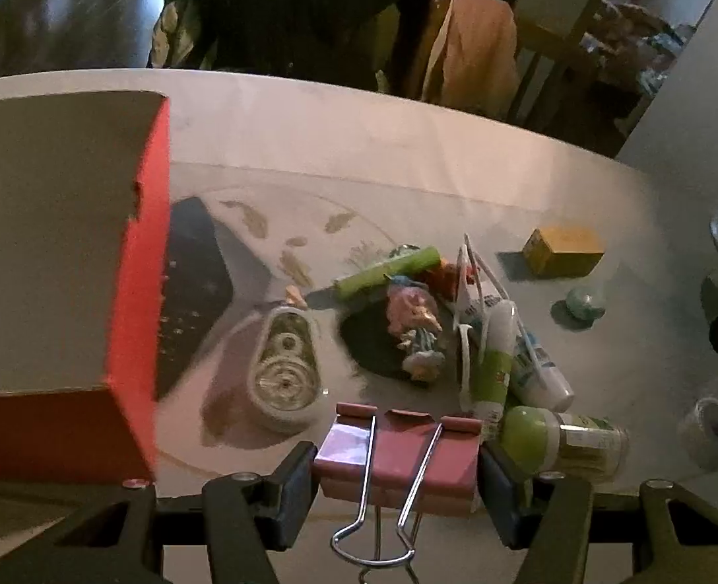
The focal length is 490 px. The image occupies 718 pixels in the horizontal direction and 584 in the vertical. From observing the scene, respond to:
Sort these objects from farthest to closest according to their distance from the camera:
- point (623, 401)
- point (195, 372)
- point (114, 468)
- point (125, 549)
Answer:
point (623, 401) → point (195, 372) → point (114, 468) → point (125, 549)

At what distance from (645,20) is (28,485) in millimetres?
4502

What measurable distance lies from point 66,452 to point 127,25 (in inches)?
113.64

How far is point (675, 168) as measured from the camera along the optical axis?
0.98m

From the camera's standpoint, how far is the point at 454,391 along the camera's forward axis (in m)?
0.32

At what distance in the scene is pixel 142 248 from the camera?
0.24 meters

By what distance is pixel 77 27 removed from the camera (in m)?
2.19

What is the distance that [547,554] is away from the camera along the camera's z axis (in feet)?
0.21

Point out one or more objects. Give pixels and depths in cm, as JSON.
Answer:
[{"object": "white oval case", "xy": [284, 370], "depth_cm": 28.2}, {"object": "yellow block", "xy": [565, 252], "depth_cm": 39.5}, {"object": "green stick", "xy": [390, 271], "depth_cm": 34.0}, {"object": "open red box", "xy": [7, 291], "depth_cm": 27.8}, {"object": "pink binder clip", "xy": [396, 456], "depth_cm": 13.8}, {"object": "green-capped bottle", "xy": [561, 437], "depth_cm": 25.8}]

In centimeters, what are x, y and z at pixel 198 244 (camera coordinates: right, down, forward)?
(-11.7, -3.5, 34.7)

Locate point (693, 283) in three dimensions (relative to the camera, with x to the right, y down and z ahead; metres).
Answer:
(0.391, -0.018, 0.487)

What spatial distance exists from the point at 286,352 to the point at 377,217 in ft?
0.54

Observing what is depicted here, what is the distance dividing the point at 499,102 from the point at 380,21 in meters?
0.34

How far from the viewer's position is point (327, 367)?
0.30m

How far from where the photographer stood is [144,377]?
234mm

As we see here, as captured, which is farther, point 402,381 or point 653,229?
point 653,229

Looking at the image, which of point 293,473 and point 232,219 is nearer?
point 293,473

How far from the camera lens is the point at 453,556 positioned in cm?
24.2
